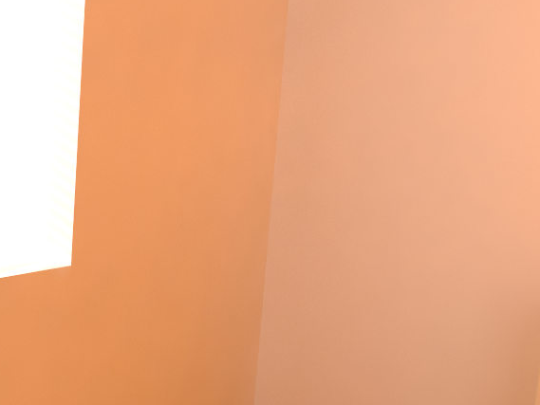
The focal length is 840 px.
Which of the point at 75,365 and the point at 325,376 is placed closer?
the point at 75,365

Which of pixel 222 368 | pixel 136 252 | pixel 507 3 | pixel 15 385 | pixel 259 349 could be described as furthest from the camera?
pixel 259 349

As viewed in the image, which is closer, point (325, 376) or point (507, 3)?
point (507, 3)

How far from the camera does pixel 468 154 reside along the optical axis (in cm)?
298

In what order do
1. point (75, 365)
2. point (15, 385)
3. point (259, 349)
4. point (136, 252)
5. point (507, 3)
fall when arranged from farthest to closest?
point (259, 349)
point (507, 3)
point (136, 252)
point (75, 365)
point (15, 385)

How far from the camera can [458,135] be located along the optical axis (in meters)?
2.99

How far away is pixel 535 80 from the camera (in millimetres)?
2856

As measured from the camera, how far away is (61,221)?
2.43m

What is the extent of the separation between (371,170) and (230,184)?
0.53 metres

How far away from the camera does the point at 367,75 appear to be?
3149 mm

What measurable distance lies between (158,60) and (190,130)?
0.30 metres

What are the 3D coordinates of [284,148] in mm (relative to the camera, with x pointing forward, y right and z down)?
(3343, 54, -213)

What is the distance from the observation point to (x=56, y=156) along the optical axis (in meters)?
2.42

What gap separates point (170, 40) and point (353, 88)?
31.7 inches

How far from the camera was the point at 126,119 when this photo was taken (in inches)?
100

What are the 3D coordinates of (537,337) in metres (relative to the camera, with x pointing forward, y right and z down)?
(2.90, 0.89, 0.45)

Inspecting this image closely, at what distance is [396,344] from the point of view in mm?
3153

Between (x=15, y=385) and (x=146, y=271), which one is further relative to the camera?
(x=146, y=271)

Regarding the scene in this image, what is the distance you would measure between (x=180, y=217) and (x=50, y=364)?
2.33 ft

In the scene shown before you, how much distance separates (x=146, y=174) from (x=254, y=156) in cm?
66

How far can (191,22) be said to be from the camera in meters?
2.77

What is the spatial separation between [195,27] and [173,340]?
1.07 m

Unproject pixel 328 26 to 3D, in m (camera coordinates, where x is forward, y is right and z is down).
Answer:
(3.22, 0.22, -0.67)
